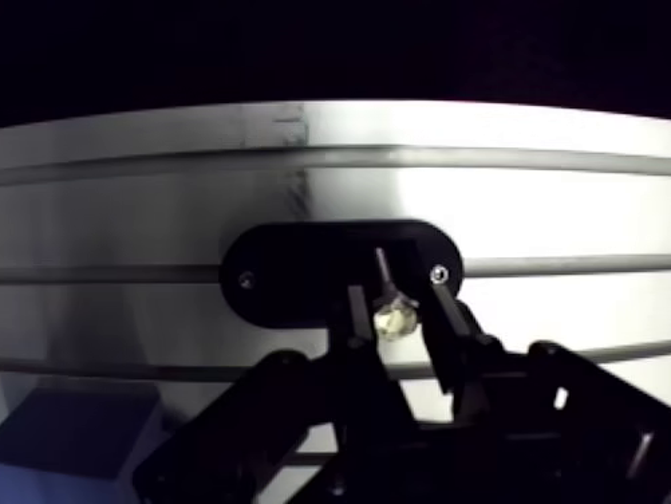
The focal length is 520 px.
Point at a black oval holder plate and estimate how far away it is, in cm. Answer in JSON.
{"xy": [292, 263], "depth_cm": 21.6}
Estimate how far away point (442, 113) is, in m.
0.208
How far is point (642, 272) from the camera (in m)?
0.224
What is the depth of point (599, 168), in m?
0.217
